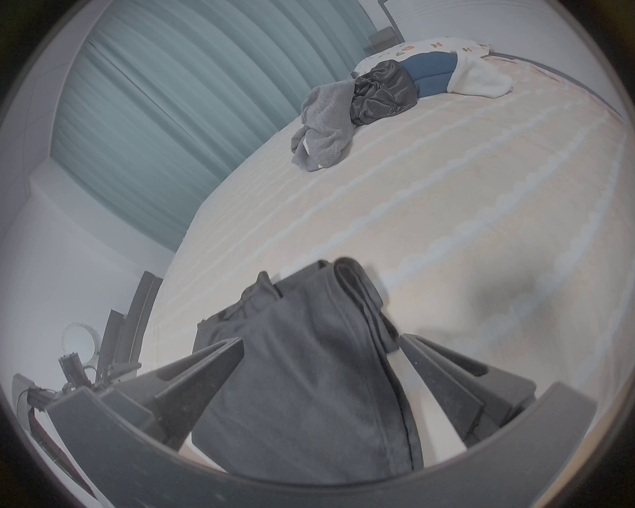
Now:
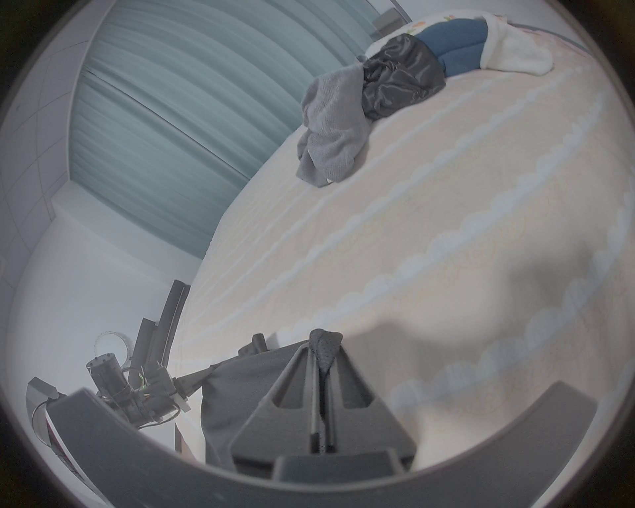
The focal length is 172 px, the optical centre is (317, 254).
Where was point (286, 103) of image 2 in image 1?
[276, 101]
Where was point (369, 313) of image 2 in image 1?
[353, 239]
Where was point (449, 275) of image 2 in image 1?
[403, 211]
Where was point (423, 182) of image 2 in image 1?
[388, 165]
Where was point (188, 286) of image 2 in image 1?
[159, 279]
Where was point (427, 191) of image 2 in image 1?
[390, 170]
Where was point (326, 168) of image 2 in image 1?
[319, 156]
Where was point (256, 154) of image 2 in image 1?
[241, 149]
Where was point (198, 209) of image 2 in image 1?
[175, 198]
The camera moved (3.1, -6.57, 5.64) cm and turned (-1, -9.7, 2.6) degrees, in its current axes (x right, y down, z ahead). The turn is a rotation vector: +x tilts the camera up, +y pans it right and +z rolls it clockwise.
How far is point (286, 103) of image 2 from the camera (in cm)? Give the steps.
Same point in image 1: (276, 101)
Lens distortion: too large to triangulate
Depth by eye ≈ 97.5 cm
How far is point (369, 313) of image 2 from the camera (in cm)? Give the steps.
Same point in image 1: (353, 239)
Lens distortion: small
Corrected for the turn = (353, 239) rotated by (1, 9.7, -2.6) degrees = (384, 233)
Parallax in y = 233 - 313 = -80 px
Pixels from centre = 233 - 254 = -21 px
Depth = (focal length * move down - pixels from centre * move ahead) / parallax = (172 * (-6.57) - (-21) * 5.64) / (-80) = (-1130.04 - (-118.44)) / (-80) = -1011.6 / (-80) = 12.6 cm
